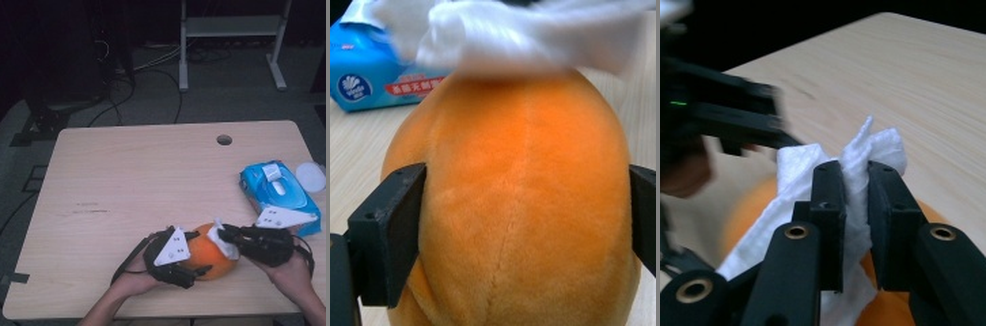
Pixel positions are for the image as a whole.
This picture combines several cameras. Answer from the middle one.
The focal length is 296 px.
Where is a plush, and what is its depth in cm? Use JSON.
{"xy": [515, 189], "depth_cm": 7.2}
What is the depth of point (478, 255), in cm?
7.1
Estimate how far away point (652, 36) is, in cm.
32.2
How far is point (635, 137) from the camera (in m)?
0.225
